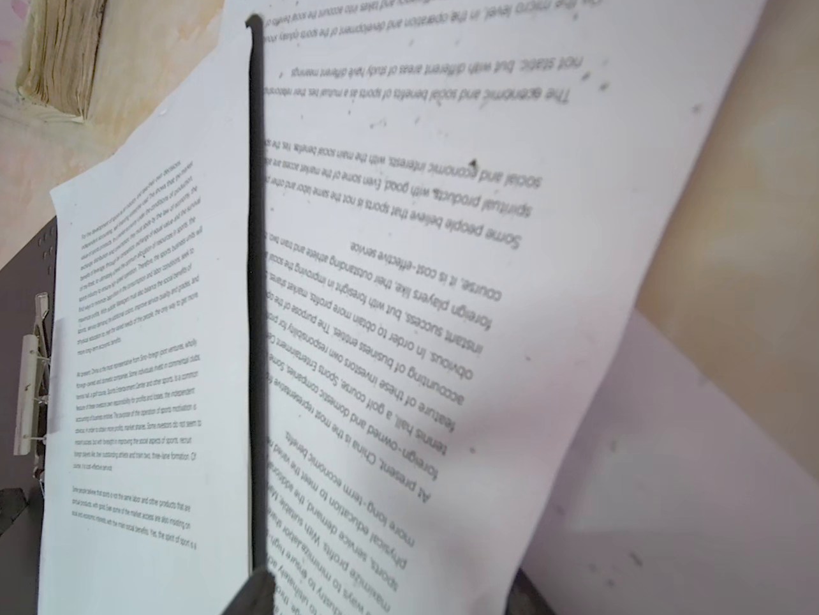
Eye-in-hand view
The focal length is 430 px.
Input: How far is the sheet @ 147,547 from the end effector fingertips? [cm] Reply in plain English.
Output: Distance from the claw tips to the sheet @ 147,547 is estimated at 15.1 cm.
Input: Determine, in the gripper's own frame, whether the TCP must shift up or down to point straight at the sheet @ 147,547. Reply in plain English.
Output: To aim directly at the sheet @ 147,547, the end effector must shift, in its own frame, down.
